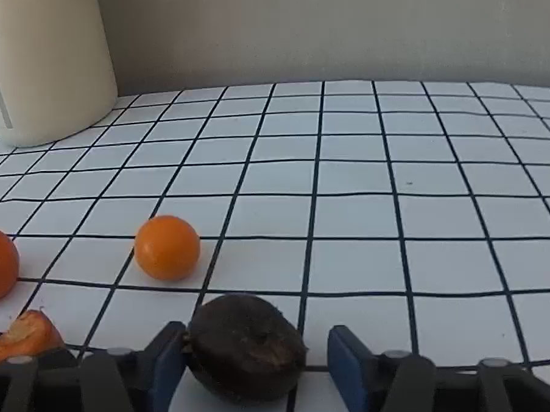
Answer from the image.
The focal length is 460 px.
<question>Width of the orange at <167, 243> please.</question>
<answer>31 millimeters.</answer>
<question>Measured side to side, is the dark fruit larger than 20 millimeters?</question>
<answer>Yes.</answer>
